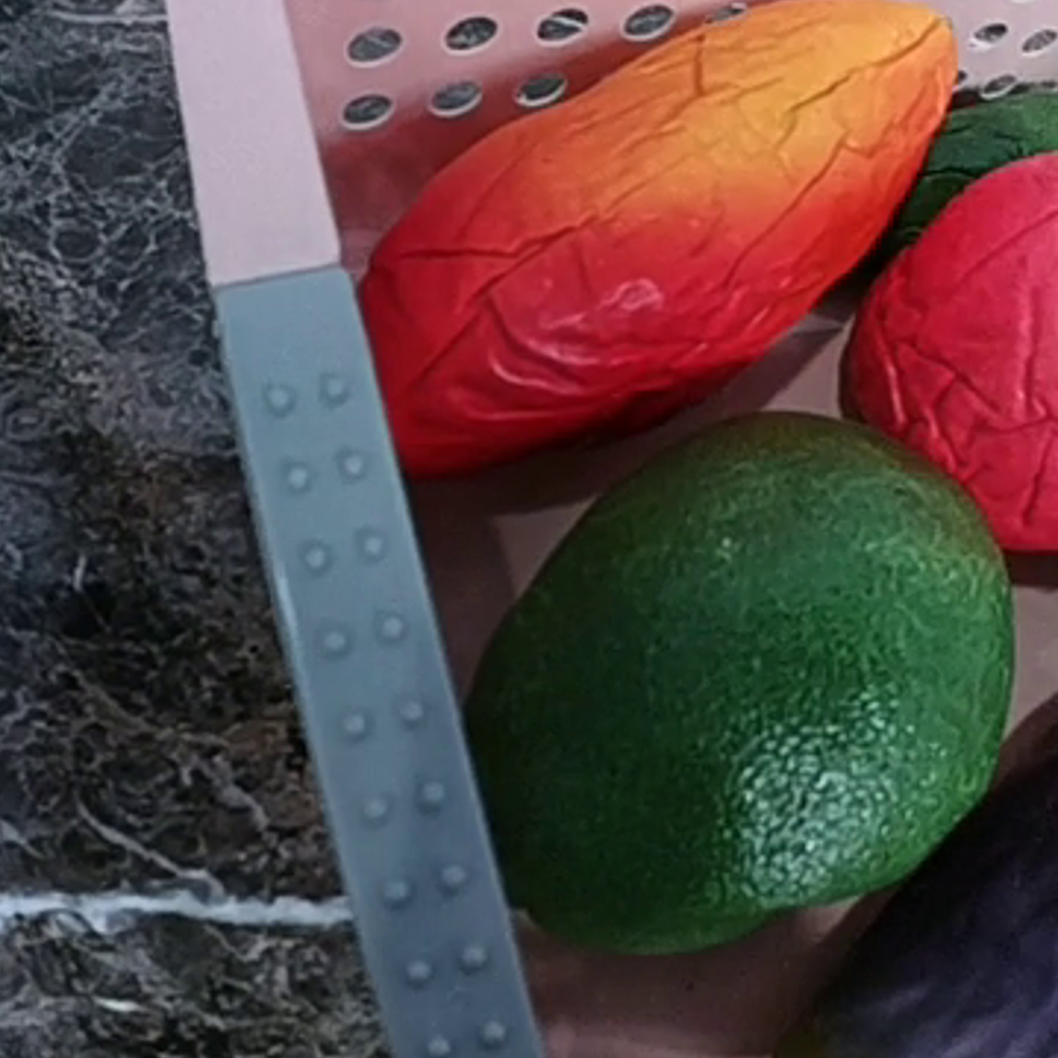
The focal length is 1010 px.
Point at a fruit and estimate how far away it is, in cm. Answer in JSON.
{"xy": [739, 703], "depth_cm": 10.6}
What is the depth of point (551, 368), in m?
0.125
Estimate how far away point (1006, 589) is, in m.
0.115
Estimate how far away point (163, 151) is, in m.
0.167
